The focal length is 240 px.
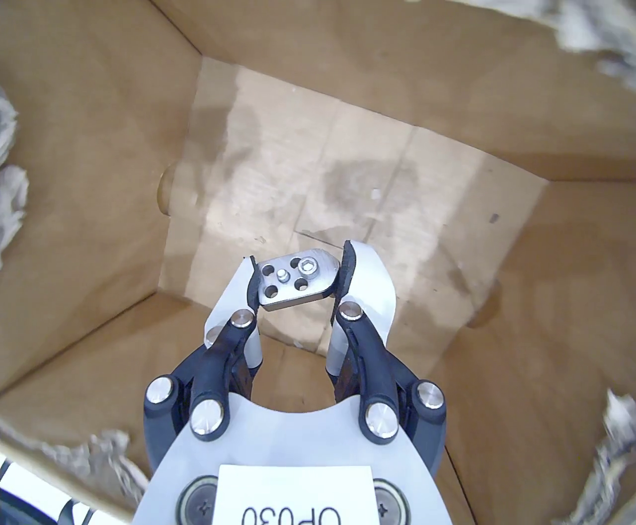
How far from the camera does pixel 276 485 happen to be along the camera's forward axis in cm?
6.3

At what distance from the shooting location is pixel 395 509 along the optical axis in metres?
0.06

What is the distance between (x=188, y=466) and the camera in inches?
2.60

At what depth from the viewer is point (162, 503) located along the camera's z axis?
61 mm
